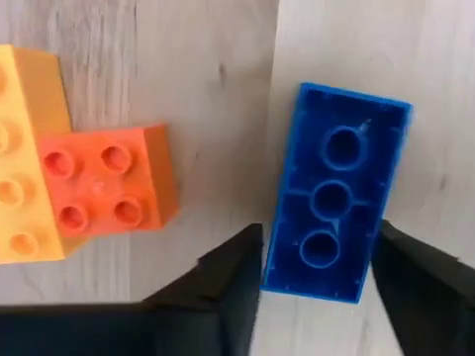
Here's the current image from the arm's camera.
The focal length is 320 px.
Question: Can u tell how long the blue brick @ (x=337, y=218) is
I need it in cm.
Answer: 6.0cm

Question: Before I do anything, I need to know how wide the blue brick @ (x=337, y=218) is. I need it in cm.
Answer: 3.0cm

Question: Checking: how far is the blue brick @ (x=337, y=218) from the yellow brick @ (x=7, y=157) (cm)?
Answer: 9.4cm

